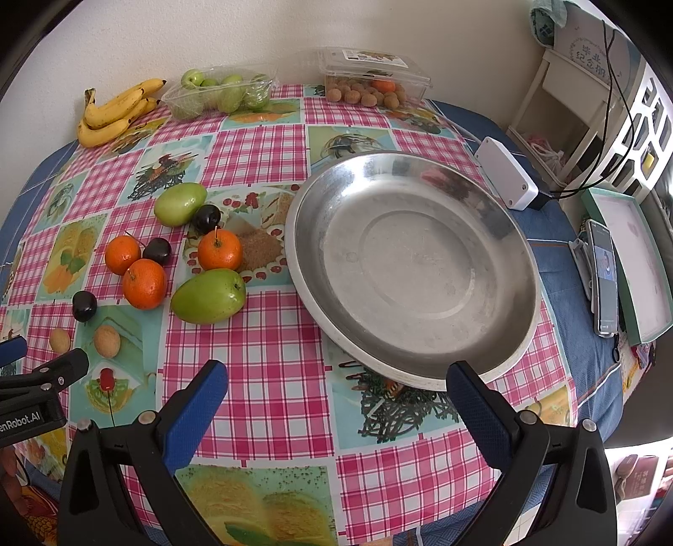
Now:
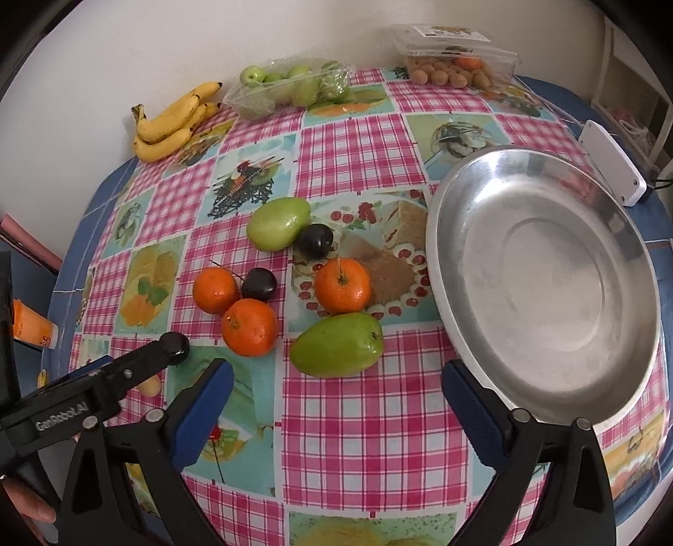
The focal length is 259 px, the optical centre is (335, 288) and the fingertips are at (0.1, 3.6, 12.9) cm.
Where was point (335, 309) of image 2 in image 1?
[209, 266]
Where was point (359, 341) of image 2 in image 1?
[224, 289]
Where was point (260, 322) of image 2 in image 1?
[152, 277]
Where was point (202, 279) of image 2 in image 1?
[113, 244]
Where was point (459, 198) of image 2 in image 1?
[327, 191]
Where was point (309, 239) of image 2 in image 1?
[201, 217]
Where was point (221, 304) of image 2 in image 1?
[125, 265]
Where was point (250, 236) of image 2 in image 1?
[156, 212]
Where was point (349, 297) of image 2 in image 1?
[221, 258]
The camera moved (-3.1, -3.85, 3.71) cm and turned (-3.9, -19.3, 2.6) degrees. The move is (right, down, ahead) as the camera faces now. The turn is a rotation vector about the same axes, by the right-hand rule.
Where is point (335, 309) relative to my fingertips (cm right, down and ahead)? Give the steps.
In image 1: (209, 266)
Lens distortion: small
Without the rotation = (209, 266) rotated by (3.9, 19.3, -2.6) degrees = (303, 254)
Shift in y = 254 - 309 = -55 px
Pixels from centre = 254 - 288 = -34 px
Depth = (focal length · move down - pixels from centre · move ahead) / shift = (259 · (-3.85) - (-34) · 3.71) / (-55) = (-997.15 - (-126.14)) / (-55) = -871.01 / (-55) = 15.8 cm
Right of the camera = (x - centre x) · depth / focal length = (335 - 335) · 15.8 / 259 = 0.0 cm
Down from the camera = (y - centre y) · depth / focal length = (309 - 288) · 15.8 / 259 = 1.3 cm
From the fingertips = (right, down, depth) - fingertips = (0.0, 1.3, 15.8) - (0.1, 3.6, 12.9) = (-0.1, -2.3, 2.9) cm
If I closed now, would that point be between the fingertips? no
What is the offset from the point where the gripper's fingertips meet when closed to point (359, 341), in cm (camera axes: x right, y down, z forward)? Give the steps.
In image 1: (224, 289)
Lens distortion: small
Without the rotation = (224, 289) rotated by (3.9, 19.3, -2.6) degrees = (317, 275)
Shift in y = 275 - 341 = -66 px
Pixels from centre = 275 - 288 = -13 px
Depth = (focal length · move down - pixels from centre · move ahead) / shift = (259 · (-3.85) - (-13) · 3.71) / (-66) = (-997.15 - (-48.23)) / (-66) = -948.92 / (-66) = 14.4 cm
Right of the camera = (x - centre x) · depth / focal length = (359 - 335) · 14.4 / 259 = 1.3 cm
Down from the camera = (y - centre y) · depth / focal length = (341 - 288) · 14.4 / 259 = 2.9 cm
From the fingertips = (right, down, depth) - fingertips = (1.3, 2.9, 14.4) - (0.1, 3.6, 12.9) = (1.2, -0.7, 1.5) cm
If I closed now, would that point be between the fingertips? no
